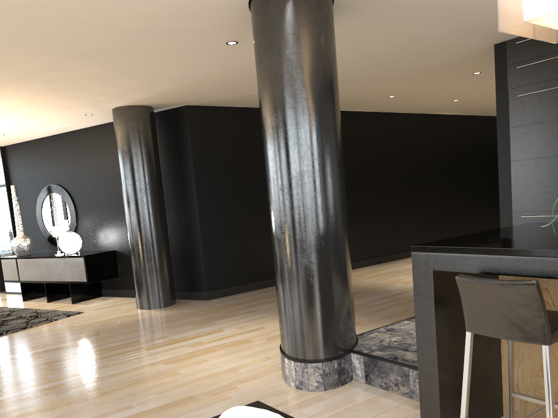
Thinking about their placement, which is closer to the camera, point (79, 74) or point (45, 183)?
point (79, 74)

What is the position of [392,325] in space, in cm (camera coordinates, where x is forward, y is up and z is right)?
(425, -98, 95)

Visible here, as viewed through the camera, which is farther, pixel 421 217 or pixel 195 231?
pixel 421 217

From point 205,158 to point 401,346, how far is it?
14.8 feet

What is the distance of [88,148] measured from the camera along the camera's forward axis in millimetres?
8339

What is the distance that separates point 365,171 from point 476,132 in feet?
11.6

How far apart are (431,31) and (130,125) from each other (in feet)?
12.9

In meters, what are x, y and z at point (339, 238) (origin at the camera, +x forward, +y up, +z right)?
(3.61, -0.21, 0.42)

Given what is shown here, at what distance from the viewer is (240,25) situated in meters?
4.23

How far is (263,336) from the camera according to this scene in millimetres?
5089

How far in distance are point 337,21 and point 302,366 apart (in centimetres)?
276

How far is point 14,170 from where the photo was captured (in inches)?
371

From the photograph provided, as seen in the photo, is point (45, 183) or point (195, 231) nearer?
point (195, 231)

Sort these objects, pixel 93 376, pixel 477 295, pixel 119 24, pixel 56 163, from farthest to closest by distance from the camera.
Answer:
pixel 56 163 > pixel 93 376 > pixel 119 24 > pixel 477 295

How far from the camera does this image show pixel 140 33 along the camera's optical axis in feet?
13.8

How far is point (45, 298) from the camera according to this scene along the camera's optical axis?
8.80 meters

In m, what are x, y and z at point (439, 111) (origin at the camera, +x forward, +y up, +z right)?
(10.23, 1.87, 3.12)

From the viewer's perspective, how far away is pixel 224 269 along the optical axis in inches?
294

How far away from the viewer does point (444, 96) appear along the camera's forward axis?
8497 mm

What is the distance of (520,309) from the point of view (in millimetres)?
2078

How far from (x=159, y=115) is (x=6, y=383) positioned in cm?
433

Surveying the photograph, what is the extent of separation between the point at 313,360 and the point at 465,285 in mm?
1556

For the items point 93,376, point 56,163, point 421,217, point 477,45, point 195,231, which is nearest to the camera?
point 93,376
